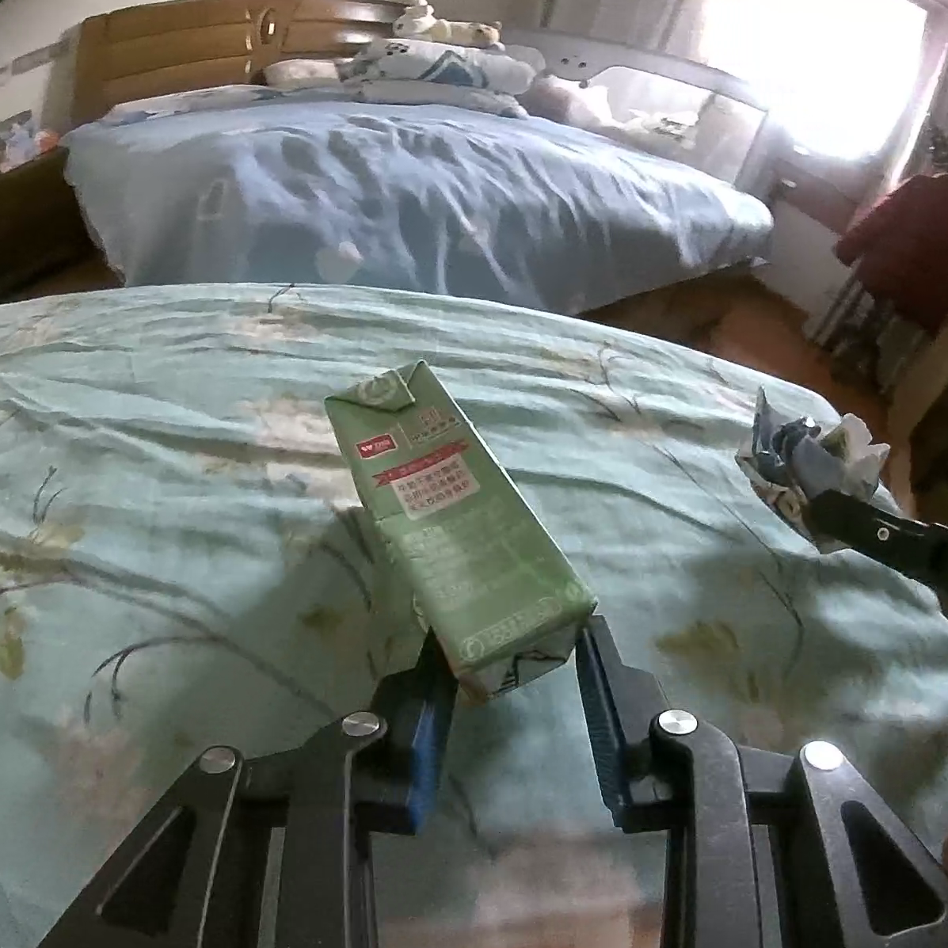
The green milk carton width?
around 3.0 centimeters
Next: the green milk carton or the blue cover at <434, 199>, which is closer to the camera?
the green milk carton
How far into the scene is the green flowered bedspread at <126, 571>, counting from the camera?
around 11.7 centimeters
